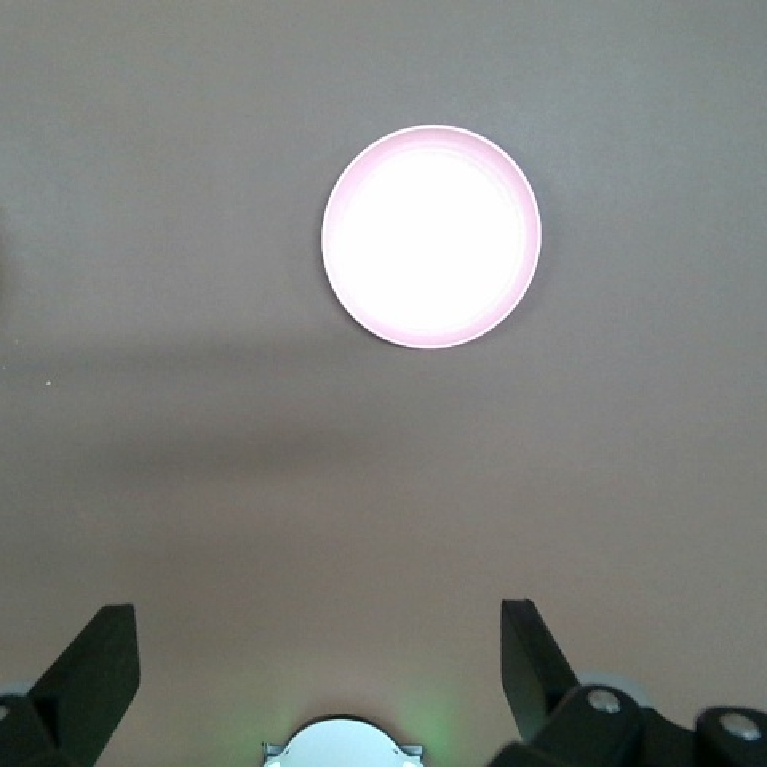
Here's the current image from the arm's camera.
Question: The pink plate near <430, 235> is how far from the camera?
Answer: 566 millimetres

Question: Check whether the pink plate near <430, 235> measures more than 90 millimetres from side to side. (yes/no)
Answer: yes

